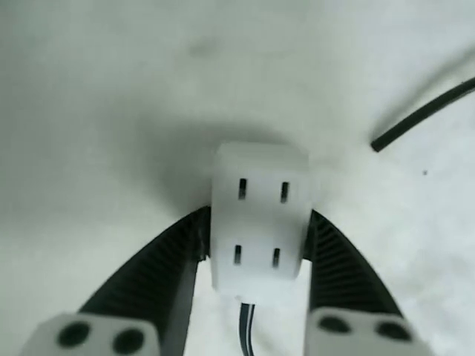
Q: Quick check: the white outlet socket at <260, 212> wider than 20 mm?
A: yes
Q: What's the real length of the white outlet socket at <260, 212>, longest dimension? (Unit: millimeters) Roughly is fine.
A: roughly 56 mm
